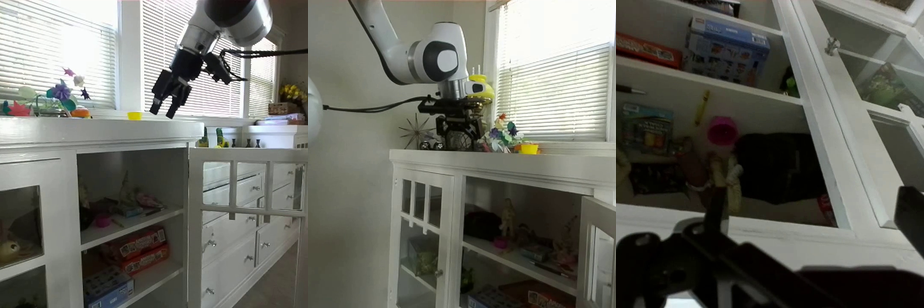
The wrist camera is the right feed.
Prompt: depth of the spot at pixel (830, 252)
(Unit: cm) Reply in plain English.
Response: Looking through the camera, the spot at pixel (830, 252) is about 33.7 centimeters away.

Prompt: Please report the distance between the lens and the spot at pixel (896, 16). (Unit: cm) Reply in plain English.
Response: Relative to the camera, the spot at pixel (896, 16) sits at a depth of 120.2 centimeters.

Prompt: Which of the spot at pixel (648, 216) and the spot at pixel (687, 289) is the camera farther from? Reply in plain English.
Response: Given the spot at pixel (648, 216) and the spot at pixel (687, 289), the farther one from the lens is the spot at pixel (648, 216).

